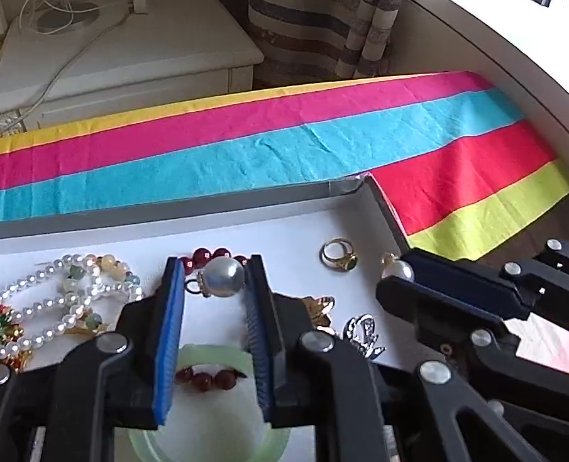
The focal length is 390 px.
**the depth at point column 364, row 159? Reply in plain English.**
In this image, the depth of point column 364, row 159 is roughly 324 mm.

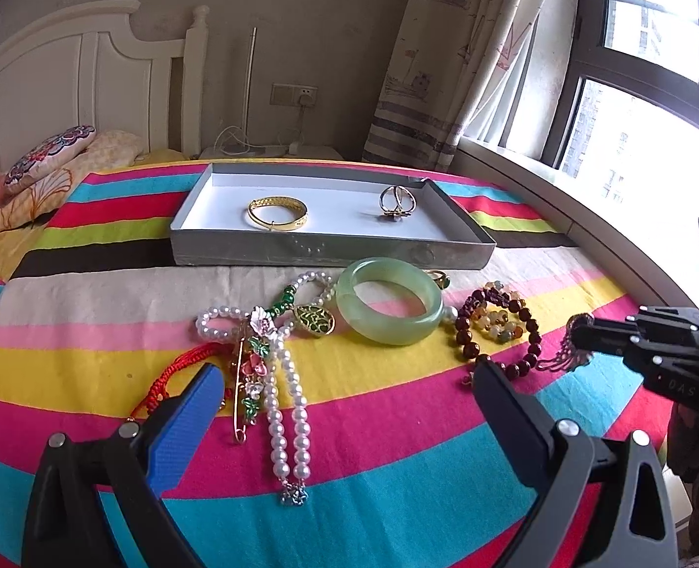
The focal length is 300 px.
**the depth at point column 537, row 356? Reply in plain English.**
In this image, the depth of point column 537, row 356 is roughly 197 mm.

